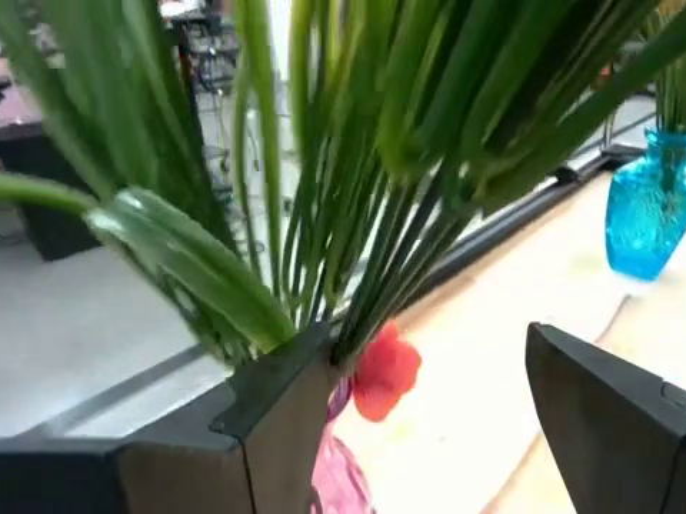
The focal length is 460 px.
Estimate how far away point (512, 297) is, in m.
0.386
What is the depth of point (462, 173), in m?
0.093
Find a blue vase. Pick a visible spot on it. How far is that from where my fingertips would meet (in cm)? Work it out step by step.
Where the fingertips would meet: at (431, 342), depth ≈ 11.0 cm
Blue vase: at (659, 186), depth ≈ 37.7 cm
Ahead = object depth − fingertip depth = 37.7 − 11.0 = 26.7 cm
Right of the fingertips ≈ 21.2 cm
Down from the fingertips ≈ -8.1 cm
Straight-line distance = √(ahead² + right² + down²) = √(26.7² + 21.2² + (-8.1)²) = 35.0 cm
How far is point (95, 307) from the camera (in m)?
1.861
